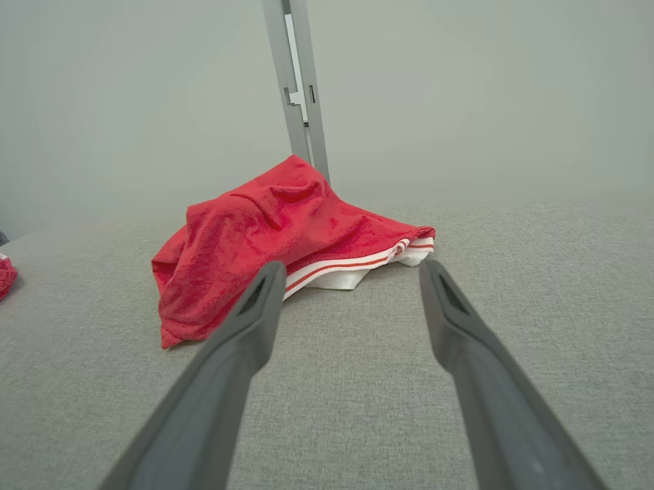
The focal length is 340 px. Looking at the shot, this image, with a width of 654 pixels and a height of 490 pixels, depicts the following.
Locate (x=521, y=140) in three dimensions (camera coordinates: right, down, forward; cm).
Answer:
(41.9, -22.5, 70.2)

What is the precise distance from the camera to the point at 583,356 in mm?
215

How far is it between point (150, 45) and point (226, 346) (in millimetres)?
859

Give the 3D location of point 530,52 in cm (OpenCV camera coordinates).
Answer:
(39.1, -37.1, 61.9)

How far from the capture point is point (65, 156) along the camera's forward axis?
2.924 feet

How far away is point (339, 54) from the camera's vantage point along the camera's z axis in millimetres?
674

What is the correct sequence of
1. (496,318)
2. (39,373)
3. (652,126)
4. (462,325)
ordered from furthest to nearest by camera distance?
1. (652,126)
2. (39,373)
3. (496,318)
4. (462,325)

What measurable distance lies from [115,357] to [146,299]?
69 millimetres

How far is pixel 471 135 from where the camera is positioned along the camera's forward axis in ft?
2.340

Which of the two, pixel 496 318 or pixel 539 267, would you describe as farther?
pixel 539 267

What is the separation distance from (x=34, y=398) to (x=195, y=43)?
2.308 feet

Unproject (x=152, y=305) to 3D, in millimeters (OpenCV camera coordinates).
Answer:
(-166, 58, 324)

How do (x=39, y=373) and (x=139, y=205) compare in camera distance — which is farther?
(x=139, y=205)

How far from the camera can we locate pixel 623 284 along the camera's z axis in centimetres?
26.6

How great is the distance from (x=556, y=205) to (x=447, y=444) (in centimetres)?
34.9

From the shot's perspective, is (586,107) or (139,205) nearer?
(586,107)

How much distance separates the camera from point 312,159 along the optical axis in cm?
79.4

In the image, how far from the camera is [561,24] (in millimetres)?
586

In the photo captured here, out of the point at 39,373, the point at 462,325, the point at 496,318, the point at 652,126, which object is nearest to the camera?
the point at 462,325

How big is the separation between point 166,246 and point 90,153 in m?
0.769

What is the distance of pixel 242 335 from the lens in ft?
0.274

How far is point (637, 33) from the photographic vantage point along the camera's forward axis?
57.1 centimetres

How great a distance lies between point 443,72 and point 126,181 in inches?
32.36
